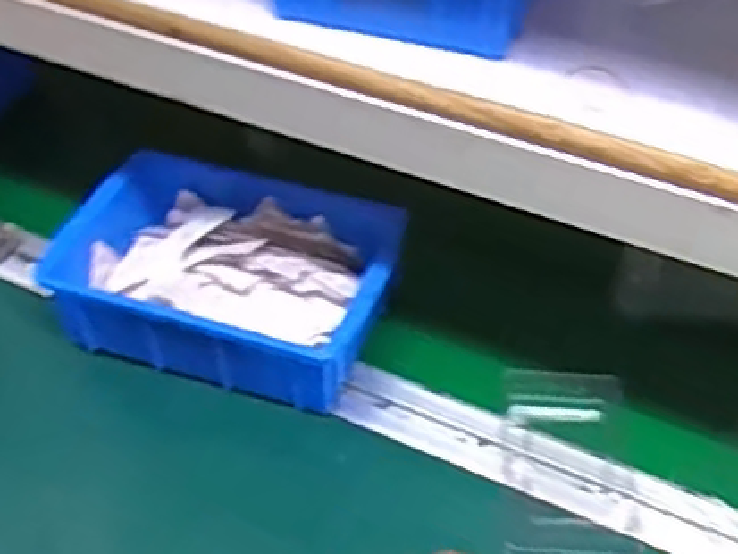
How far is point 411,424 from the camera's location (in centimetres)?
62.7

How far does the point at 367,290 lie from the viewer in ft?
1.991

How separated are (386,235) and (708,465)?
0.787 feet

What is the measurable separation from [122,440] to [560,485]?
27.7cm

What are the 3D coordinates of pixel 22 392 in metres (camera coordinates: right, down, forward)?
(-0.228, 0.076, 0.683)

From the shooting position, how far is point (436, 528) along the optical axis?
1.878ft

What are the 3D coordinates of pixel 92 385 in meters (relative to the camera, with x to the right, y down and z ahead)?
(-0.182, 0.071, 0.681)

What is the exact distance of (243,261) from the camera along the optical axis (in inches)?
25.25

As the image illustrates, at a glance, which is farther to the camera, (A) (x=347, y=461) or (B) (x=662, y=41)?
(A) (x=347, y=461)

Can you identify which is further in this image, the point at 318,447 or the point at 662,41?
the point at 318,447

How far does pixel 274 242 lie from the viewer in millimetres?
678

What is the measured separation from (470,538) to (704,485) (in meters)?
0.139

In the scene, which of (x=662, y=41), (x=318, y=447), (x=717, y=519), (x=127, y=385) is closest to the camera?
(x=662, y=41)

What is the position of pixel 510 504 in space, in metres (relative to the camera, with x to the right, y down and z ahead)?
(0.079, 0.127, 0.570)

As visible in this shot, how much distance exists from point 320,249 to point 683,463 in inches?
10.31

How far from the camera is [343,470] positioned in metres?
0.610

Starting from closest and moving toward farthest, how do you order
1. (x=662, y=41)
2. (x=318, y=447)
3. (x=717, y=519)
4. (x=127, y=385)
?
(x=662, y=41)
(x=717, y=519)
(x=318, y=447)
(x=127, y=385)

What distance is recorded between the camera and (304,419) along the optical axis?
622 mm

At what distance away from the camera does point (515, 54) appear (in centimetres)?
48.5

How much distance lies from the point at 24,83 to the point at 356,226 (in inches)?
13.08

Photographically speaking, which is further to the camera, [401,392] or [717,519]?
[401,392]

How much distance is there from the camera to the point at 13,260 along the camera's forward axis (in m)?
0.737

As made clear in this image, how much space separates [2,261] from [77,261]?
0.357 feet
